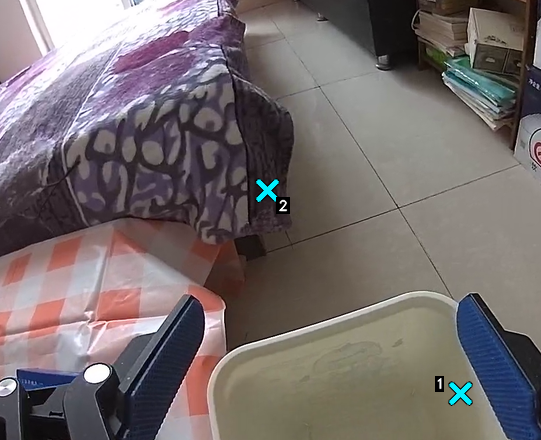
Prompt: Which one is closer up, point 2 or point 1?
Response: Point 1.

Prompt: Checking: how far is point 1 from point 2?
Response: 36.6cm.

